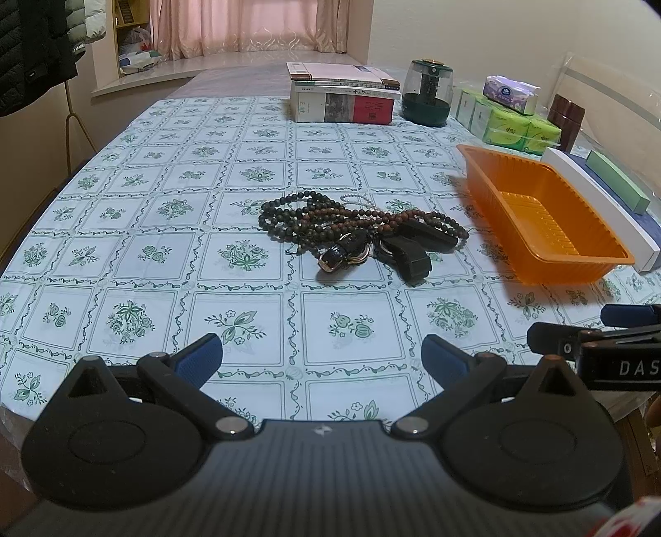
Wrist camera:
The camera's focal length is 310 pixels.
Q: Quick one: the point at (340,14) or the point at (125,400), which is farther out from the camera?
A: I think the point at (340,14).
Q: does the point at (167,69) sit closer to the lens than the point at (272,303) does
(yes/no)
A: No.
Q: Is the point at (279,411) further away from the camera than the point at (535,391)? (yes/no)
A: Yes.
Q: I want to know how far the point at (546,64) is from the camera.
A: Depth: 1154 millimetres.
